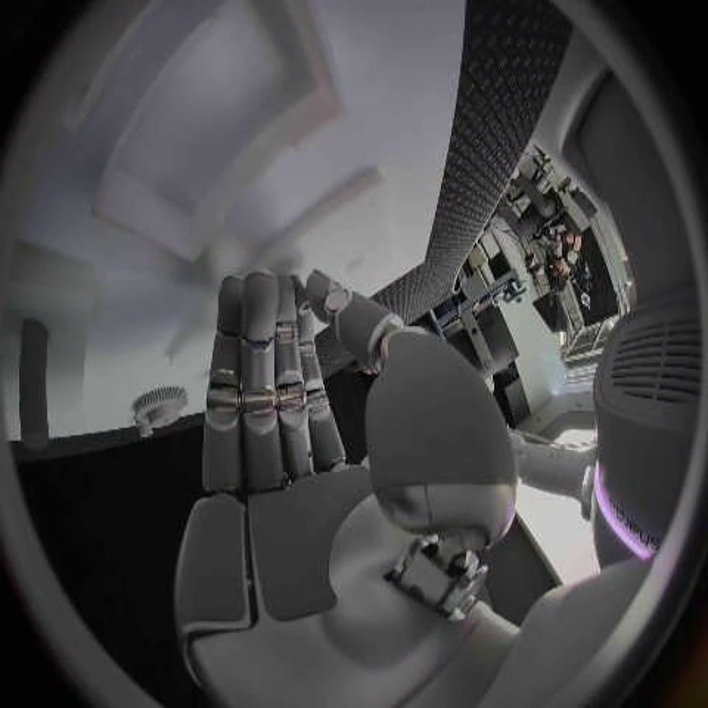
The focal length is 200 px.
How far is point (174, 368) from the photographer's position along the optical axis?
0.133m

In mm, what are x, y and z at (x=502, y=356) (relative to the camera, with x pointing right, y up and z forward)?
(1018, -19, 1075)

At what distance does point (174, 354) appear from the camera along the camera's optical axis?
12.0cm

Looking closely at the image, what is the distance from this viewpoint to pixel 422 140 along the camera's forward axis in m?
0.079

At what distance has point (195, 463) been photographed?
1.094 ft

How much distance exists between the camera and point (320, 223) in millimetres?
102

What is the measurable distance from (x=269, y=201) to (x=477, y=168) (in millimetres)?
166

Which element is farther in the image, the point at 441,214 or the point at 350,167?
the point at 441,214

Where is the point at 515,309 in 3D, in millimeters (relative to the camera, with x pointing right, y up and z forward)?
(2672, 560, 2466)

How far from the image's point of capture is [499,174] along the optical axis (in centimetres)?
13.2

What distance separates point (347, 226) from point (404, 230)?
6.5cm

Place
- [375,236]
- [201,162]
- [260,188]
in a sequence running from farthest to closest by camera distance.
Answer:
[375,236] > [260,188] > [201,162]

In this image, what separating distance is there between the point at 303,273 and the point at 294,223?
42 millimetres

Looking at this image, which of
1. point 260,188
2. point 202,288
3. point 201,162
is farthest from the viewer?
point 202,288

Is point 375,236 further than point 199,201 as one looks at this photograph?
Yes

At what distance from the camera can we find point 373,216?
119mm

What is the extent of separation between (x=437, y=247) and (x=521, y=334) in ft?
11.506

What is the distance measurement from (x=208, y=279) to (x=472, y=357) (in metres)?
1.401

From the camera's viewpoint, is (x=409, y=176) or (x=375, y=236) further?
(x=375, y=236)

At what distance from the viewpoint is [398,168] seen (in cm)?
9.2

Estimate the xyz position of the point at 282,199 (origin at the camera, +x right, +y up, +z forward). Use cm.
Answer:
(-3.1, 5.7, 7.8)

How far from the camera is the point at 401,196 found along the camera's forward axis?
114 mm

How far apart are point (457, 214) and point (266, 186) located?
0.197 metres
